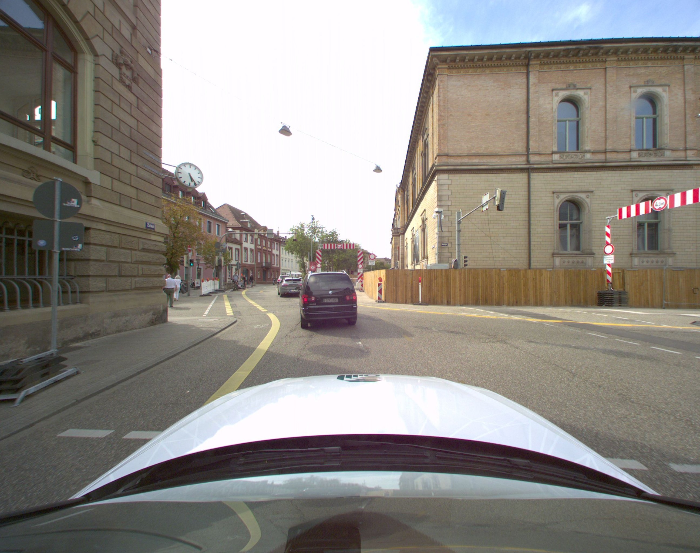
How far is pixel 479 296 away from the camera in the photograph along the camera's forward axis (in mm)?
14390

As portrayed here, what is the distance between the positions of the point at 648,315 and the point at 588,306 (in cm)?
373

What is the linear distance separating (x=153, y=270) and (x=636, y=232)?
2881 centimetres

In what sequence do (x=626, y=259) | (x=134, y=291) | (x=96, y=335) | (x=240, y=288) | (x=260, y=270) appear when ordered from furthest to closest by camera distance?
(x=260, y=270) → (x=240, y=288) → (x=626, y=259) → (x=134, y=291) → (x=96, y=335)

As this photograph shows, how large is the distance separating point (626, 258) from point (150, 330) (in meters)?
28.1

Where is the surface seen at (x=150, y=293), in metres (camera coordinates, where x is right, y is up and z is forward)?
(-6.48, -0.57, 8.31)

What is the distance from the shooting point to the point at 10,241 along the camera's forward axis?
615 cm

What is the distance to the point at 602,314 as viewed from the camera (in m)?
10.6

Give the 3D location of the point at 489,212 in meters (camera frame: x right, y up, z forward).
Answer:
(10.00, 4.58, 19.47)

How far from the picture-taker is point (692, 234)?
61.3 ft

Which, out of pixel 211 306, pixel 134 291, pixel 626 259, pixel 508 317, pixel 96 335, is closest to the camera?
pixel 96 335

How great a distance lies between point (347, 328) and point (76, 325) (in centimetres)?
640

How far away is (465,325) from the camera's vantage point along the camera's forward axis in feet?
27.0

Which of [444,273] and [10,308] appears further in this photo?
[444,273]

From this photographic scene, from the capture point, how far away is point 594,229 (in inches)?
751

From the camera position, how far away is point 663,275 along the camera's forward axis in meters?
13.4

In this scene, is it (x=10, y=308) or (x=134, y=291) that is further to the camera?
(x=134, y=291)

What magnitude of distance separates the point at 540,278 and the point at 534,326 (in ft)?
25.0

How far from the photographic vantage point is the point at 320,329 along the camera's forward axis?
7745 mm

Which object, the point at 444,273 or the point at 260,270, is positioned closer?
the point at 444,273

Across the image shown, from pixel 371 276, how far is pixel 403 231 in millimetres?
30659

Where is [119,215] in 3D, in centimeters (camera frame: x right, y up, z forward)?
(-636, 157, 708)

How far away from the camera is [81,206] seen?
4.19 m
